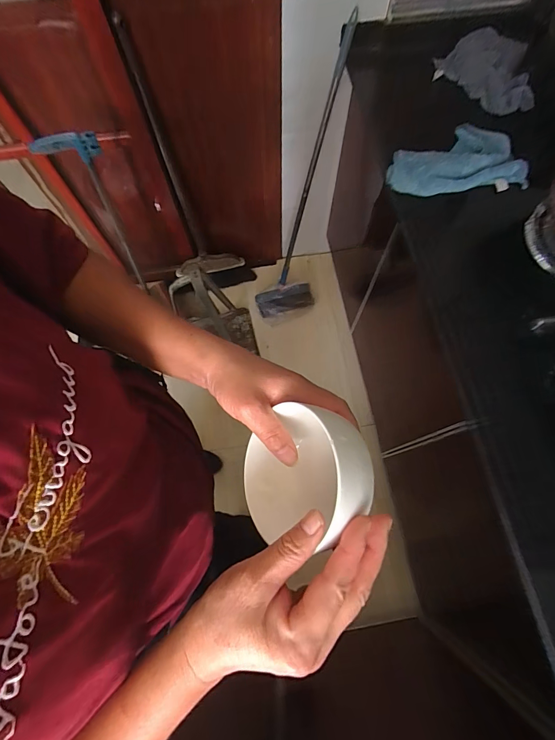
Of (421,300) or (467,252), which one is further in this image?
(421,300)

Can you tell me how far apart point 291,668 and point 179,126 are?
1253 millimetres

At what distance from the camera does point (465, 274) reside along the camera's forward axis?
1.315m

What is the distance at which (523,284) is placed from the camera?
1238 millimetres

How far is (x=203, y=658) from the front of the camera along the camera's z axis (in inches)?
8.34

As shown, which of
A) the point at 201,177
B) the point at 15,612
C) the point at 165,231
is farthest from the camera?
the point at 165,231

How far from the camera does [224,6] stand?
0.737m

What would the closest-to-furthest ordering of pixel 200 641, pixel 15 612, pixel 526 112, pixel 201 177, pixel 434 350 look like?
1. pixel 15 612
2. pixel 200 641
3. pixel 526 112
4. pixel 201 177
5. pixel 434 350

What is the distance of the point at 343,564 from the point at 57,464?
166 mm

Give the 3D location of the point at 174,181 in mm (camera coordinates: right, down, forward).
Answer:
(-341, -625, 1170)

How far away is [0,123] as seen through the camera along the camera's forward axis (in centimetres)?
90.0

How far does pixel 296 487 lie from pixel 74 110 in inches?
42.83

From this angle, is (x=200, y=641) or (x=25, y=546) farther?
(x=200, y=641)

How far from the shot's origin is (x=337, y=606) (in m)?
0.202

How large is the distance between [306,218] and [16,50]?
0.923 m

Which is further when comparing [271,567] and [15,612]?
[271,567]

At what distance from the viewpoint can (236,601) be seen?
20.9cm

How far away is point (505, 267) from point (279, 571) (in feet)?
4.529

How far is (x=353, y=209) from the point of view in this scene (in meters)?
1.332

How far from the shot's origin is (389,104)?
3.126ft

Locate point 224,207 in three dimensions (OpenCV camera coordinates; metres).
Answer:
(-0.200, -0.609, 1.321)

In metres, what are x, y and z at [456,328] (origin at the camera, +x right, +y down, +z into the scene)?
(0.732, -0.169, 1.441)

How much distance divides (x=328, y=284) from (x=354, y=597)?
4.725ft
